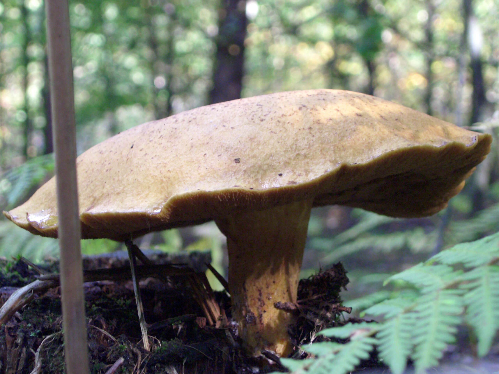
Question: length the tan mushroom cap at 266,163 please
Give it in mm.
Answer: I'd say 115mm.

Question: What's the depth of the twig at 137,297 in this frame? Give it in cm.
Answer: 12.1cm or so.

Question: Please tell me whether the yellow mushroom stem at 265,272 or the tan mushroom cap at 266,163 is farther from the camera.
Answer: The yellow mushroom stem is more distant.

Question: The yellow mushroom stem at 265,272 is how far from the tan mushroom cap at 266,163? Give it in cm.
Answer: Straight line: 3.6cm.

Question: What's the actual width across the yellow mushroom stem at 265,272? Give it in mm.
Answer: Best guess: 18mm.

